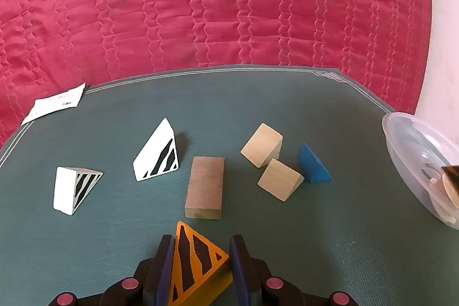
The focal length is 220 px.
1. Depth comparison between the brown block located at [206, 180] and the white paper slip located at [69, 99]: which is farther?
The white paper slip
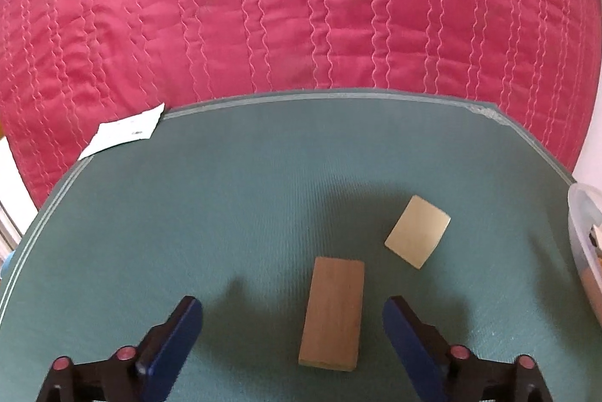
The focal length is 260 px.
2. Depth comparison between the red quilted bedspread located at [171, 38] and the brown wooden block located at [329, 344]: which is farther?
The red quilted bedspread
